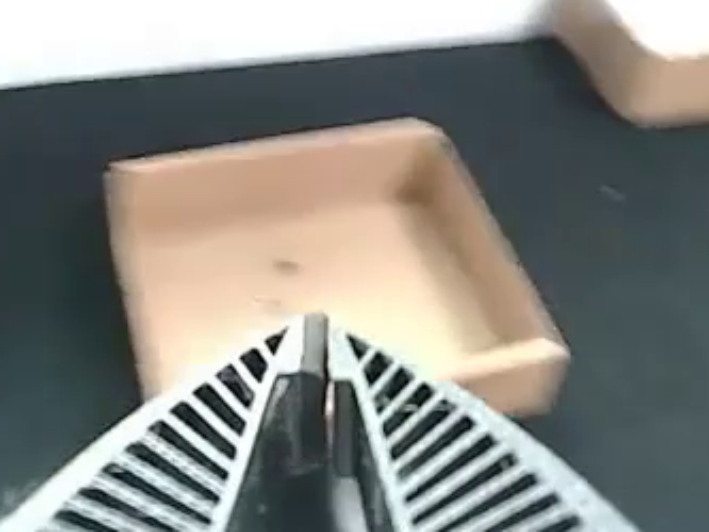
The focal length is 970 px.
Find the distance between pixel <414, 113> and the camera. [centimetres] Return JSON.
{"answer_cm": 54.8}

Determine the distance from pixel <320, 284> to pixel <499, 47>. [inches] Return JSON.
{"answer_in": 9.8}

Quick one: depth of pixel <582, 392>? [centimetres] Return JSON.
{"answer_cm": 42.8}

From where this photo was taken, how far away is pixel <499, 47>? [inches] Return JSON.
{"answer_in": 24.1}

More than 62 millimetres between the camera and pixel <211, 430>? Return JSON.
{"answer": true}

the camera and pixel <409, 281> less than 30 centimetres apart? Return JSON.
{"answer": false}

